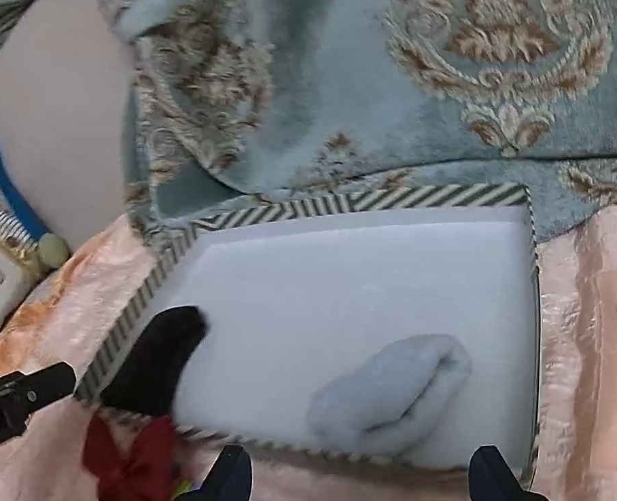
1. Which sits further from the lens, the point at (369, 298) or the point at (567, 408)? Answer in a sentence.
Of the point at (567, 408) and the point at (369, 298), the one with the larger depth is the point at (369, 298).
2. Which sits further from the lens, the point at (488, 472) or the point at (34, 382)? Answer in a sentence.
Of the point at (34, 382) and the point at (488, 472), the one with the larger depth is the point at (34, 382).
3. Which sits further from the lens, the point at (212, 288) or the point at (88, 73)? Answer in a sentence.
Of the point at (88, 73) and the point at (212, 288), the one with the larger depth is the point at (88, 73).
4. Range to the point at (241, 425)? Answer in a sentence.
The image puts the point at (241, 425) at a depth of 0.251 m.
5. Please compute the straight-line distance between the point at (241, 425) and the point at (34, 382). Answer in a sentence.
Between the point at (241, 425) and the point at (34, 382), the distance is 0.135 m.
